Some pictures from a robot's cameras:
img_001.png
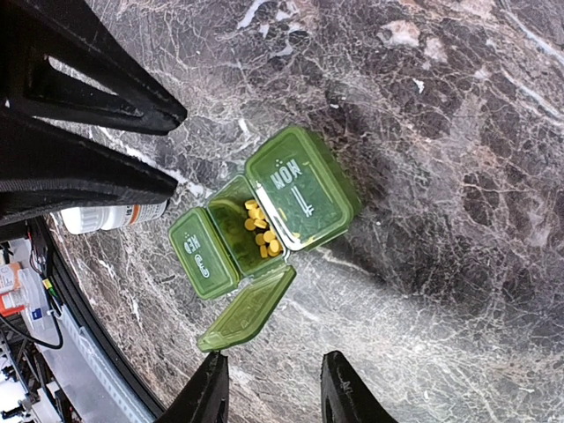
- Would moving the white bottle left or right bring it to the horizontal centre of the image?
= right
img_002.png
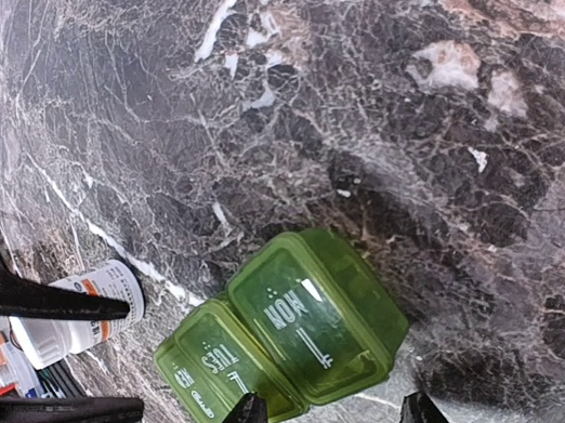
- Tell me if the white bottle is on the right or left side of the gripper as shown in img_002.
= left
